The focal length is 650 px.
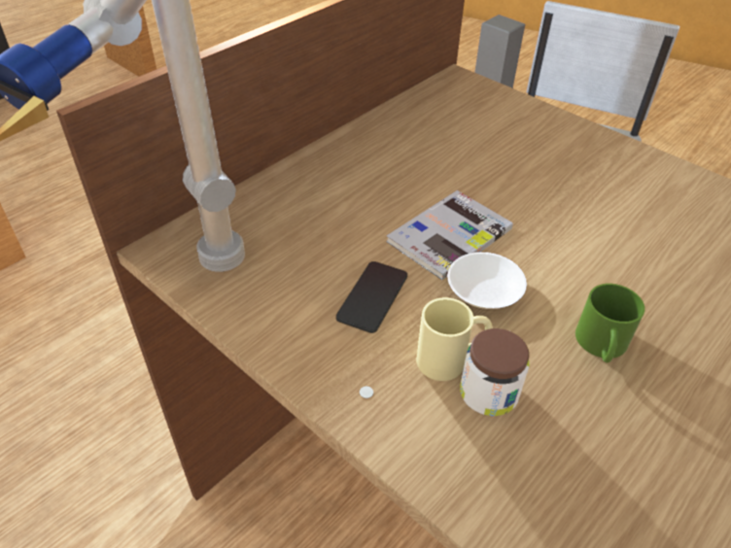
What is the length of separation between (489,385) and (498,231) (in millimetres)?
392

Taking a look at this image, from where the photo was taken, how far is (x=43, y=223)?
260.7 centimetres

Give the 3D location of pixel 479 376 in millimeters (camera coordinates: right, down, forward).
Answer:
(152, 136, 871)

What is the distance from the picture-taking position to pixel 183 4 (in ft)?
2.663

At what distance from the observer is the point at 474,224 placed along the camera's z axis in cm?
119.5

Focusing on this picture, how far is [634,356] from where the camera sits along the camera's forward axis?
39.54 inches

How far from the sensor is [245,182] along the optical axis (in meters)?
1.297

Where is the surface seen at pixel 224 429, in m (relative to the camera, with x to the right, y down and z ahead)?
(-0.373, 0.411, 1.717)

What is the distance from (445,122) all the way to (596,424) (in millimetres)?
789

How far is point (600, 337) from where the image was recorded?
3.199ft

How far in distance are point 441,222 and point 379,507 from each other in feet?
3.127

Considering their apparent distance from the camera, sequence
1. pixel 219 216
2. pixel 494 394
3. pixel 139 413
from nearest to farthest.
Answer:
pixel 494 394 < pixel 219 216 < pixel 139 413

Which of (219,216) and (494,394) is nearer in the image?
(494,394)

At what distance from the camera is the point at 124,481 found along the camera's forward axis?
1.833 meters

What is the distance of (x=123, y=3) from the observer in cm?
85.1

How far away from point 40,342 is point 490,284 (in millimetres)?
1703

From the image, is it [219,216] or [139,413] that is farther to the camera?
[139,413]

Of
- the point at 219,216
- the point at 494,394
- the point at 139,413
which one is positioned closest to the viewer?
the point at 494,394

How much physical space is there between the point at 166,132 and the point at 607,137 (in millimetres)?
930

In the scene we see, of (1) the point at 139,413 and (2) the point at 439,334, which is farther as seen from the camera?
(1) the point at 139,413

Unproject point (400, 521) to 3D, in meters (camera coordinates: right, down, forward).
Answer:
(0.093, 0.669, 1.770)

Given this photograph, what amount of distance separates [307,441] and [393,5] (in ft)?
4.017

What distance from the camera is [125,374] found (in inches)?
82.40
